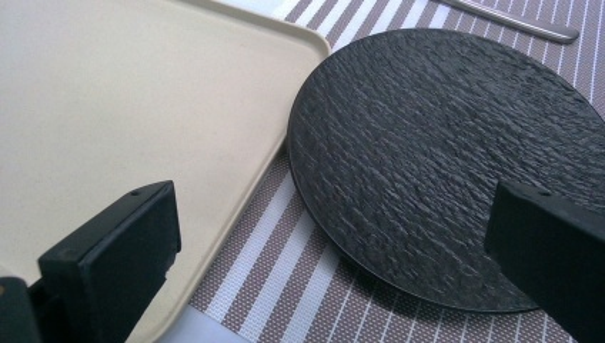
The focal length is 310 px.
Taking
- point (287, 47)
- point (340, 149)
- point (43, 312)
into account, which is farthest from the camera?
point (287, 47)

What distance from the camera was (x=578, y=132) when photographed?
0.683 feet

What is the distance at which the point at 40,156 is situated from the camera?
22.5 cm

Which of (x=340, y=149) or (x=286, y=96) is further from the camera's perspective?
(x=286, y=96)

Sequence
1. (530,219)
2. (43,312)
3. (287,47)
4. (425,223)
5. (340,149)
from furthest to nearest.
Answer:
(287,47)
(340,149)
(425,223)
(530,219)
(43,312)

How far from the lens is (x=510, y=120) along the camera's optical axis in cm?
21.8

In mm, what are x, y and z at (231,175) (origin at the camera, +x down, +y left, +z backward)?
(3, 49, -217)

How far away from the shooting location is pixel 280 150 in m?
0.224

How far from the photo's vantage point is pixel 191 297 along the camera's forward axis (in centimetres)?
18.1

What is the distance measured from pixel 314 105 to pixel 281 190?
6.4 centimetres

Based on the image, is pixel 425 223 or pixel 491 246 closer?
pixel 491 246

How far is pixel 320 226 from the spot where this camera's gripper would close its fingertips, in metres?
0.068

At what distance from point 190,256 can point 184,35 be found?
0.666ft

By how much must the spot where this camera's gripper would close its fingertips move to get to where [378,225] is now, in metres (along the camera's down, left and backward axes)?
(0.025, -0.037, -0.071)

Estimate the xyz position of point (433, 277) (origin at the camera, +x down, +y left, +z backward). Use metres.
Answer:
(0.058, -0.071, -0.167)

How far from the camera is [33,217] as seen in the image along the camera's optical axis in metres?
0.204

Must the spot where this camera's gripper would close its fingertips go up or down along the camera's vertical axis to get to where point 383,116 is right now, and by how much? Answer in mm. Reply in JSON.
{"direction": "up", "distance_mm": 46}

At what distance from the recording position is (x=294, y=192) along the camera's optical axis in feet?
0.695

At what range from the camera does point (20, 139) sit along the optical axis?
23.3 cm

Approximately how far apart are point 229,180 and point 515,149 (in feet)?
0.644

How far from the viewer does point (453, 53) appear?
243mm

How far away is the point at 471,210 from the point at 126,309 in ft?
0.620

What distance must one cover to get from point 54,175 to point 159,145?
7.4 cm

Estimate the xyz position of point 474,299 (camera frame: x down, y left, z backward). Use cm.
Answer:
(6.7, -9.1, -16.2)

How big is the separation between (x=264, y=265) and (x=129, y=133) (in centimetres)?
14.5

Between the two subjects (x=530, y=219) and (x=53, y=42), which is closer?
(x=530, y=219)

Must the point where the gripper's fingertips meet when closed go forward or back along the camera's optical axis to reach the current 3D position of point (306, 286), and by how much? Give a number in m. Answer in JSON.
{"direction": "forward", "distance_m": 0.071}
